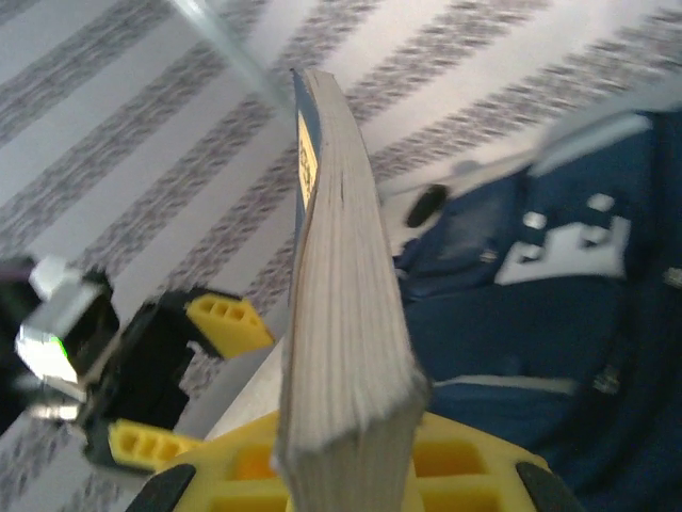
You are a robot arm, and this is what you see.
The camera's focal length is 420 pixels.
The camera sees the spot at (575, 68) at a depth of five hundred four millimetres.
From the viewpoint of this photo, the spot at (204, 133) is eight hundred forty-two millimetres away.
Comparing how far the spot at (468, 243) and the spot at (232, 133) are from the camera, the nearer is the spot at (468, 243).
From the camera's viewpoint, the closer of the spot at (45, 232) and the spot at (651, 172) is the spot at (651, 172).
